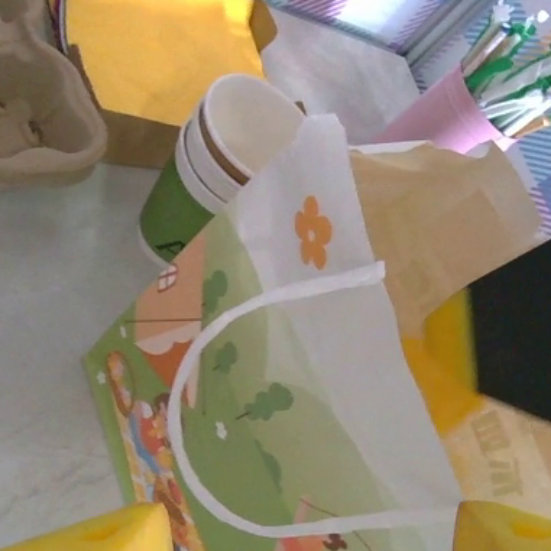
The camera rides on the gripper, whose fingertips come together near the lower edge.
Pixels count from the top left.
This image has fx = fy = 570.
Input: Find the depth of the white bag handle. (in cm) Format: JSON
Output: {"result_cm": 17.3}
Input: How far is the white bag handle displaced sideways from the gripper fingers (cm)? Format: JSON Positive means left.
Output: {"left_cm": -1.7}
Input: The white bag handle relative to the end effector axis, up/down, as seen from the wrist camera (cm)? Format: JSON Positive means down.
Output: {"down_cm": -0.8}
